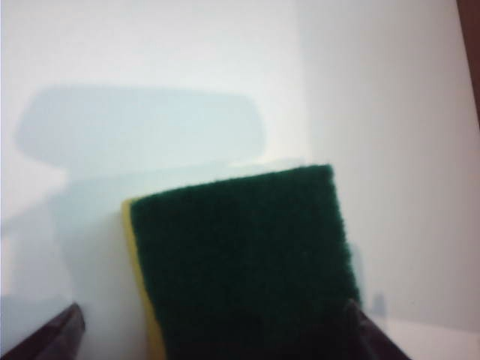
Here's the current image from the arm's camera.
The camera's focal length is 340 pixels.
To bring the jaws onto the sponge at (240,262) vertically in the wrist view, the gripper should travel 1.0 centimeters up.
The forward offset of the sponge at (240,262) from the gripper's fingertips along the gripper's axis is 1.1 centimeters.
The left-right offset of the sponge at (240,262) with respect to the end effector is 0.7 centimeters right.
